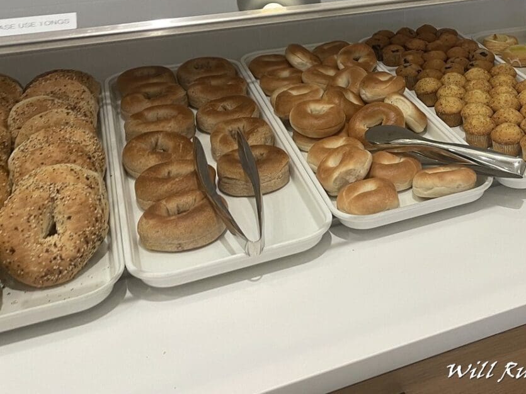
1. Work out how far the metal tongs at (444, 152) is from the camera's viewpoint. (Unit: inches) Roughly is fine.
53 in
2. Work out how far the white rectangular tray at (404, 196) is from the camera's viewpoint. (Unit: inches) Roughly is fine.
52 in
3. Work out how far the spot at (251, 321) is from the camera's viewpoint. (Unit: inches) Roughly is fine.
46 in
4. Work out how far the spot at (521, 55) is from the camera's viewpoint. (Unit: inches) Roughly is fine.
67 in
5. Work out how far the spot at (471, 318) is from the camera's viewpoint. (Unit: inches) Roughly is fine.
45 in
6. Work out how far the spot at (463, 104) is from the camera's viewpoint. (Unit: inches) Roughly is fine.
59 in
